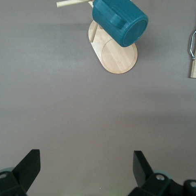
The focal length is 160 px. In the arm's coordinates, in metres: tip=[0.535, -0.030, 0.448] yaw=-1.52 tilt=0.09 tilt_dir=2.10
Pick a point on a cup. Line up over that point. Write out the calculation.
Cup: pixel (122, 20)
Spot straight below the gripper: (104, 100)
Error right in the picture ~ 0.048 m
Error up in the picture ~ 0.191 m
Picture right, in the arm's axes = (cos(yaw), sin(yaw)) = (cos(-1.52), sin(-1.52)) = (0.051, -0.999)
Picture up, in the arm's axes = (-sin(yaw), cos(yaw)) = (0.999, 0.051)
Move = error right * picture right + error up * picture up = 0.048 * (0.051, -0.999) + 0.191 * (0.999, 0.051) = (0.193, -0.038) m
Target = tip + move = (0.535, -0.030) + (0.193, -0.038) = (0.728, -0.068) m
Distance to move = sqrt(0.193**2 + (-0.038)**2) = 0.197 m
Lined up before the move (within 0.02 m)? 0.197 >= 0.02, so no
